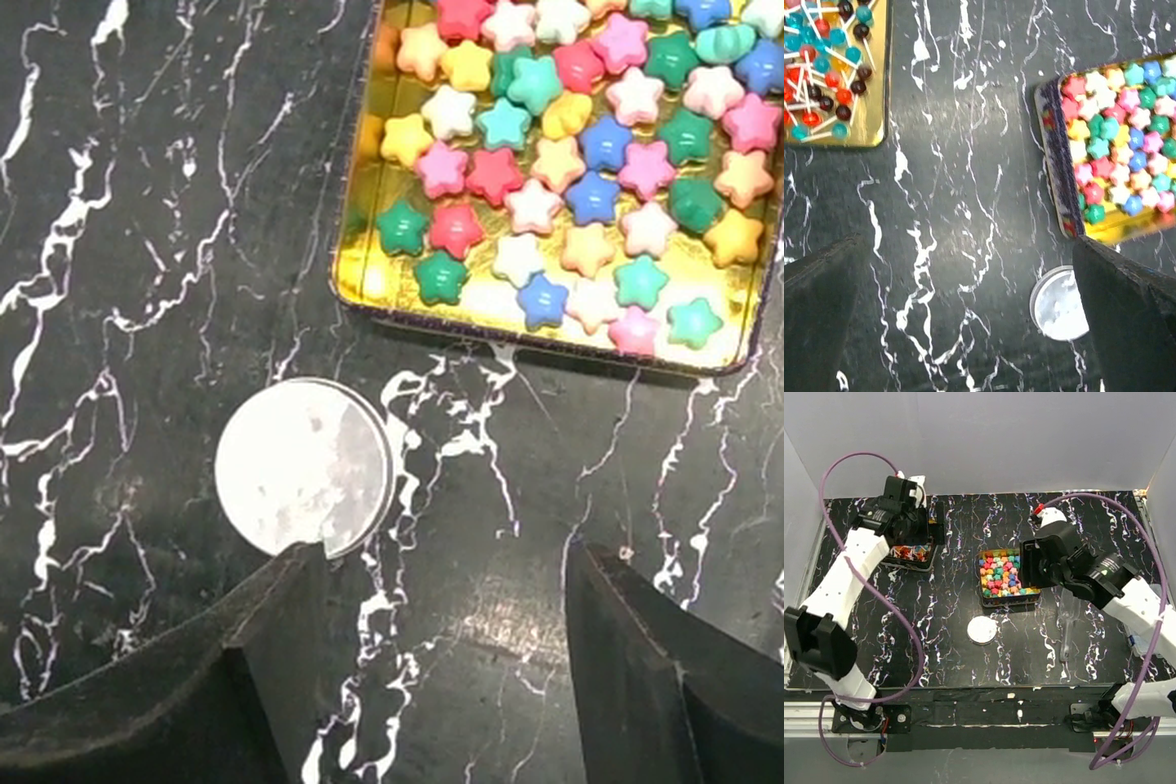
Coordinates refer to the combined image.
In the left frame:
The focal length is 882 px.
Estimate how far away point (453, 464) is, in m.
0.401
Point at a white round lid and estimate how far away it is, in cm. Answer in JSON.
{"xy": [304, 467], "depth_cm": 40.1}
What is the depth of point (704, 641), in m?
0.097
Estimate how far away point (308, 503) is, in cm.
40.1
